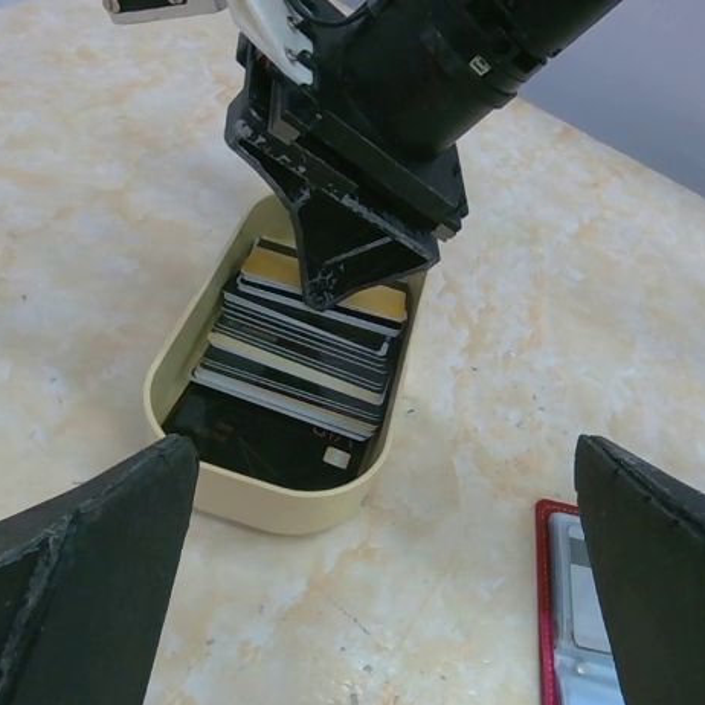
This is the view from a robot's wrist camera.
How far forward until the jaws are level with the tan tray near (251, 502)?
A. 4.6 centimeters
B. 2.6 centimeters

A. 4.6 centimeters

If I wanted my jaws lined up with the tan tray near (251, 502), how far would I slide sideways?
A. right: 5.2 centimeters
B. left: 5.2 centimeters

B. left: 5.2 centimeters

